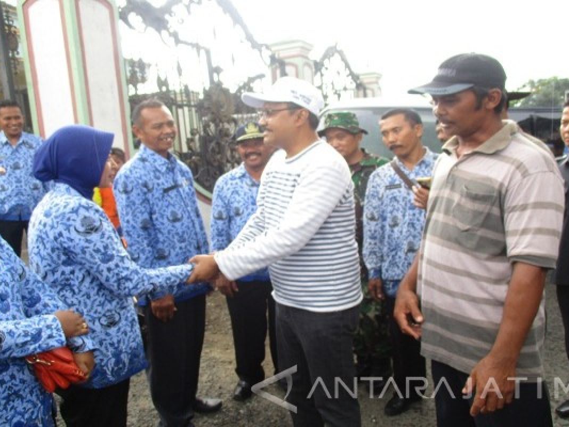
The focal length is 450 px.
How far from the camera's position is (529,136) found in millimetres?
1720

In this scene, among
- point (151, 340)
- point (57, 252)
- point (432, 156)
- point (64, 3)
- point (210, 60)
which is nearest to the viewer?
point (57, 252)

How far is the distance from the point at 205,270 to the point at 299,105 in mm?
900

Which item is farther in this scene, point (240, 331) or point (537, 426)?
point (240, 331)

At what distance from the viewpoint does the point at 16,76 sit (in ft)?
14.9

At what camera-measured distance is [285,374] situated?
7.27 feet

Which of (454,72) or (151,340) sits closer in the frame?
(454,72)

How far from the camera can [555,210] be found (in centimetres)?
145

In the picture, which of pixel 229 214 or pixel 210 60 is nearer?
pixel 229 214

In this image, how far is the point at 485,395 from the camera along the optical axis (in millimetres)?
1512

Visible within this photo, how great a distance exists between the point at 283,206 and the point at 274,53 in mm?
6181

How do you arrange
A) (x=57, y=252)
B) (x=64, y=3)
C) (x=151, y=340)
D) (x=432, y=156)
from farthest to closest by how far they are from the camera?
(x=64, y=3) > (x=432, y=156) > (x=151, y=340) > (x=57, y=252)

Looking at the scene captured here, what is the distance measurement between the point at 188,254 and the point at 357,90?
913cm

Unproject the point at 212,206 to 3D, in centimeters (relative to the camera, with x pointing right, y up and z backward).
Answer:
(-52, 5, -325)

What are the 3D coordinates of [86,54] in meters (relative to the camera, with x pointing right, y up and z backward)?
(-1.95, 1.56, -4.43)

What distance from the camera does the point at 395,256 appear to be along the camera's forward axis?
2895mm

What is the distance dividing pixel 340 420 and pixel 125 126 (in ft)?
12.8

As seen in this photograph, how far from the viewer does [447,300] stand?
67.2 inches

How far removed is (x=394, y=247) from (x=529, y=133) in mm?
4482

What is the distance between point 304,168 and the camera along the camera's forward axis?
1.99 m

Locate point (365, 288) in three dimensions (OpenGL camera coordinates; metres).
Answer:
(0.57, -0.53, -3.20)

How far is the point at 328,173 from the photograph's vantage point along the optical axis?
1.94 meters

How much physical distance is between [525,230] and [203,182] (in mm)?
4760
